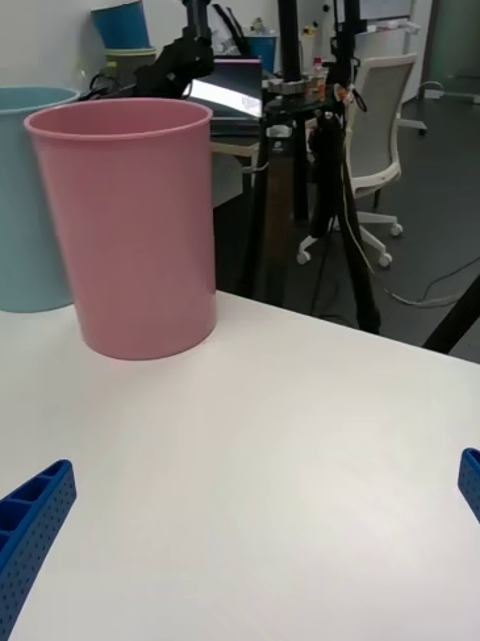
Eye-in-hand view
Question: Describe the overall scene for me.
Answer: A white tabletop fills the foreground, with two plastic bins standing on its left side and blue gripper fingers at the edges of the view. Behind it is a room with a dark floor, black stands, a laptop, cables and an office chair.

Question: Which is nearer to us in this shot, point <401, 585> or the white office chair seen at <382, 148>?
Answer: point <401, 585>

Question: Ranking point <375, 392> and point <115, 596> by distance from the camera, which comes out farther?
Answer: point <375, 392>

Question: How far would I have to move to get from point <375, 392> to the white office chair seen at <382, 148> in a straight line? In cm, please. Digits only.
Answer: 226.2

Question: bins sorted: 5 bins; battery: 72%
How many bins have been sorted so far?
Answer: So far, 5 bins have been sorted.

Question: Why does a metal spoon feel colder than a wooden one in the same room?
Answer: Metal conducts heat away from your hand faster than wood does.

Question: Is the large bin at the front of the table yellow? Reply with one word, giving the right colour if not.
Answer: Pink

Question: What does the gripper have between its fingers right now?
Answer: Nothing, it's empty

